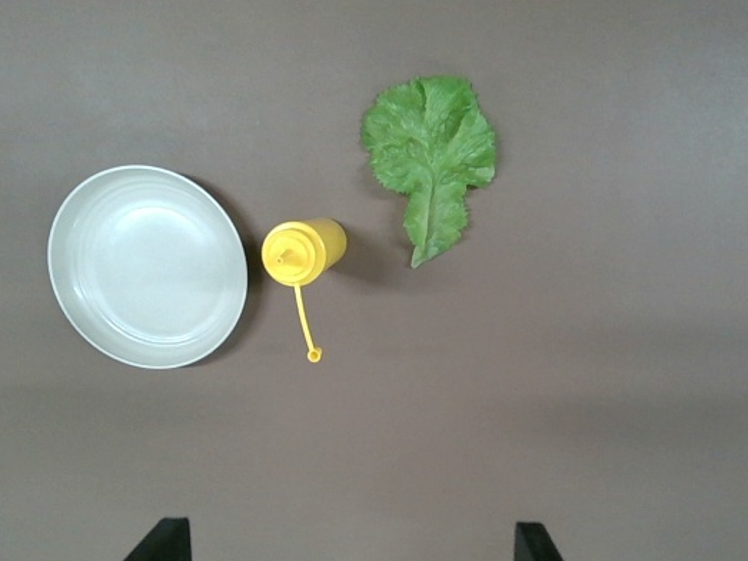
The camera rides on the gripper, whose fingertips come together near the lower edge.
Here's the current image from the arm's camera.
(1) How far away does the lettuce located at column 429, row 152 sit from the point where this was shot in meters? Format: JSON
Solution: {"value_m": 0.500}
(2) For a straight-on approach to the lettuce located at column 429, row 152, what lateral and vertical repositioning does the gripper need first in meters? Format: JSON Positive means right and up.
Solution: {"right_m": 0.046, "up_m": 0.183}
